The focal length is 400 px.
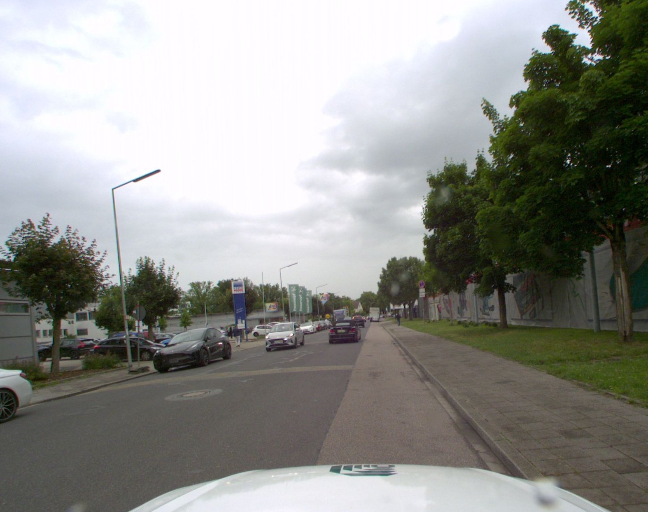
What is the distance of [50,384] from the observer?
1478 centimetres

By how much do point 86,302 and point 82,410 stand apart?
1204cm

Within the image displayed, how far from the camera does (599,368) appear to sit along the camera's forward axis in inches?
257

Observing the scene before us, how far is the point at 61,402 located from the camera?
10.2 m

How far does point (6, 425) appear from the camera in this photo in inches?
296

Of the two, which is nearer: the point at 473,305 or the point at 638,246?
the point at 638,246

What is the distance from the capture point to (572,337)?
11.6 meters

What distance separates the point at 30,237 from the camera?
17388 millimetres

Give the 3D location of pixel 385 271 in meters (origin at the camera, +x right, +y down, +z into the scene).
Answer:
(10.52, 2.69, 65.44)

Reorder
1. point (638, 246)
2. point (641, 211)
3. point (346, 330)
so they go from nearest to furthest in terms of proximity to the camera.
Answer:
point (641, 211)
point (638, 246)
point (346, 330)

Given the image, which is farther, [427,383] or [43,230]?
[43,230]

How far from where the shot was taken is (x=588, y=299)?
601 inches

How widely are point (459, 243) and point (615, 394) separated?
1335 centimetres

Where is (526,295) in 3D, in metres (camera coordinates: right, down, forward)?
(11.47, 2.18, 21.49)

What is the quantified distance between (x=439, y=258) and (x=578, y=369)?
13.4 metres

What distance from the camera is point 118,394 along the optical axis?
10.2 meters

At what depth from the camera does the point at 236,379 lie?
10.6 m

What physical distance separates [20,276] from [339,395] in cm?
1533

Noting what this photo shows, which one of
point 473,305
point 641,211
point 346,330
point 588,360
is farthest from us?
point 473,305

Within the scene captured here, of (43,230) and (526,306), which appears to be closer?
(43,230)

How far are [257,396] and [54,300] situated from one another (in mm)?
13606

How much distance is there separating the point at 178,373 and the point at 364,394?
8.96 m

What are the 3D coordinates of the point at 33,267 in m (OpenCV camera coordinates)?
(-11.40, 0.57, 17.02)
